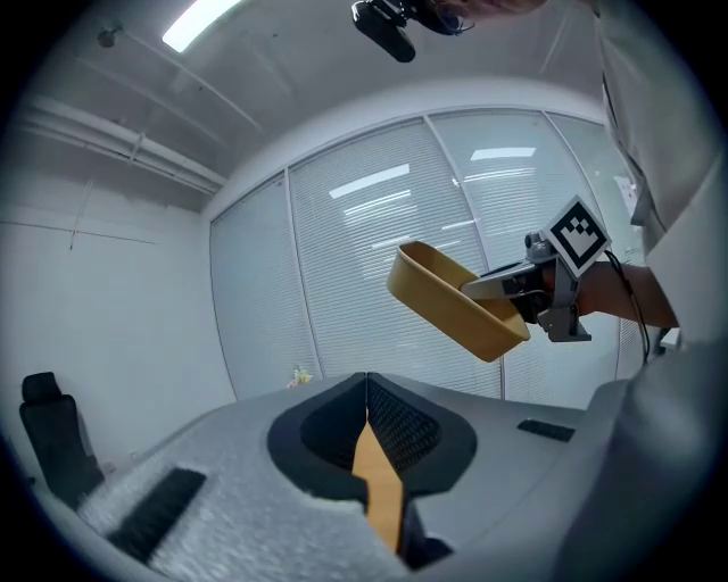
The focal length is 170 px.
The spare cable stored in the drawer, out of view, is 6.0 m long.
If you measured straight from the point at (x=407, y=214) to the point at (x=276, y=251) with a ruler, what would you get? Use centimetres. Return JSON.
Answer:
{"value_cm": 93.3}
closer one? the point at (x=366, y=359) / the point at (x=276, y=251)
Return JSON.
Answer:
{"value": "point at (x=366, y=359)"}
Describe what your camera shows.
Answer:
In a white room with large glass panels and blinds, a person's arm with a gripper device holds a yellow container above a grey surface, with black jaws in the foreground.
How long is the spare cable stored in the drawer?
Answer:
6.0 m
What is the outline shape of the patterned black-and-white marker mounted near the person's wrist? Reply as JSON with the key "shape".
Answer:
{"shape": "square"}
I'd like the distance from the camera to the container @ (x=456, y=300). Use centimetres. Return JSON.
Answer:
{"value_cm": 12.2}
The point at (x=248, y=354) is how far from the point at (x=366, y=359)? Use centimetres. Return JSON.
Answer:
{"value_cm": 105.2}
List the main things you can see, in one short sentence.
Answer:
I can see a yellow container, a hand-held gripper with a marker, a person's arm, black jaws, a black chair, glass panels with blinds and ceiling lights.
